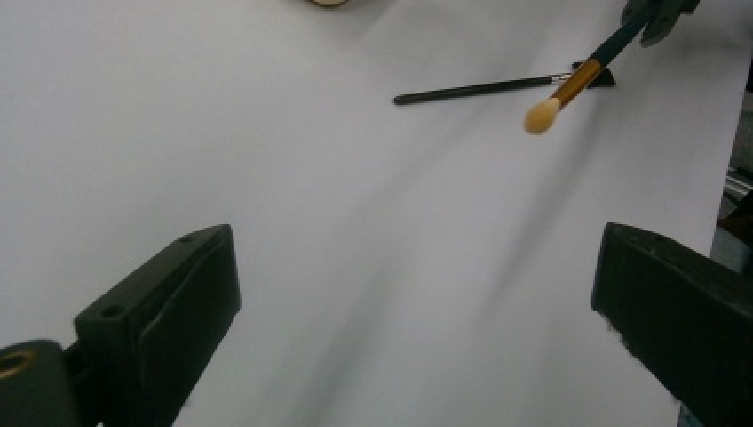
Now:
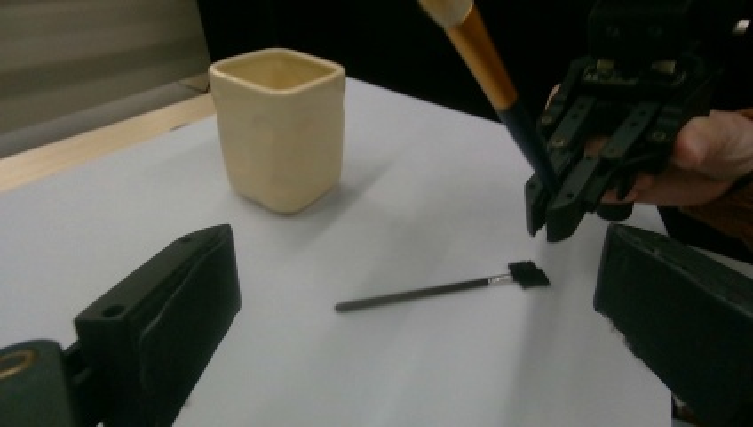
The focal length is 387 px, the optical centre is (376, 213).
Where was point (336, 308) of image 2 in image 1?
[394, 101]
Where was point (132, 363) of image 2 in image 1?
on the gripper
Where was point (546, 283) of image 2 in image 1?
[611, 84]
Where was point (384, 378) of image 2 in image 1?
[444, 165]
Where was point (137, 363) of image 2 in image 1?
on the gripper
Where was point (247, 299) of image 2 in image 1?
[299, 94]
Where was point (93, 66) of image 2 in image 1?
out of view
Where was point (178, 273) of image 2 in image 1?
on the gripper
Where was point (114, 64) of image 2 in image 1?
out of view
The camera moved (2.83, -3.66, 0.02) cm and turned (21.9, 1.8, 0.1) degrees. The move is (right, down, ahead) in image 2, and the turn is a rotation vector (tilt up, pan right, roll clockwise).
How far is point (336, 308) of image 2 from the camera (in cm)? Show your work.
Match in image 1: (394, 101)
Lens distortion: small
Without the rotation = (394, 101) rotated by (-21.9, -1.8, -0.1) degrees = (381, 252)
Parallax in y = 252 - 308 = -56 px
Pixels from centre = 252 - 213 = 39 px
Depth = (focal length * move down - pixels from centre * move ahead) / parallax = (387 * (-3.66) - 39 * 0.02) / (-56) = (-1416.42 - 0.78) / (-56) = -1417.2 / (-56) = 25.3 cm
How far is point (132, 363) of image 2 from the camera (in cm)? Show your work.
Match in image 1: it moves with the camera, so can't triangulate
Estimated depth: about 5.7 cm
